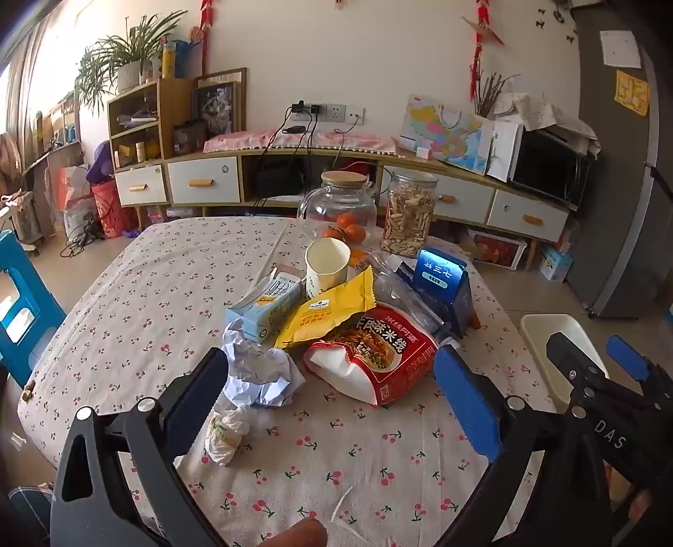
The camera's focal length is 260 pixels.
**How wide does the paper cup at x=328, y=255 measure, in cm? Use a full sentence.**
A gripper closing on the paper cup at x=328, y=255 needs an opening of about 4.5 cm.

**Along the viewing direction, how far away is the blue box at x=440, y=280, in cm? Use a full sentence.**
Along the camera's viewing axis, the blue box at x=440, y=280 is 24.4 cm out.

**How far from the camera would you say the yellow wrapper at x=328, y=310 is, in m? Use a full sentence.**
In camera coordinates, the yellow wrapper at x=328, y=310 has a depth of 0.261 m.

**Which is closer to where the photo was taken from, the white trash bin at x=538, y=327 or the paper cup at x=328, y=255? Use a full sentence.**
For the white trash bin at x=538, y=327 versus the paper cup at x=328, y=255, closer to the camera is the paper cup.

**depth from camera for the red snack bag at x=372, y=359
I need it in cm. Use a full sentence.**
From the lens, the red snack bag at x=372, y=359 is about 21.7 cm away.

